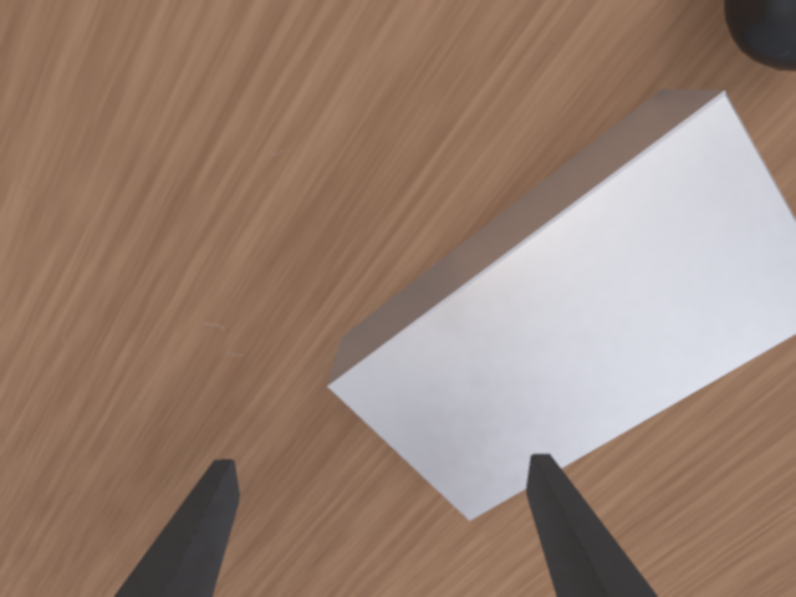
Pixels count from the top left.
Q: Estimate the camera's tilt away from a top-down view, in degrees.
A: Approximately 24°
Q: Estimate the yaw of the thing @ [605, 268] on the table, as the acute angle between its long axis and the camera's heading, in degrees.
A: Approximately 46°
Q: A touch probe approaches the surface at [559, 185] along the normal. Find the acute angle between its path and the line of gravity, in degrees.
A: Approximately 90°
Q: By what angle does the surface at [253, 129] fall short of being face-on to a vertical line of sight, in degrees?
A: Approximately 0°
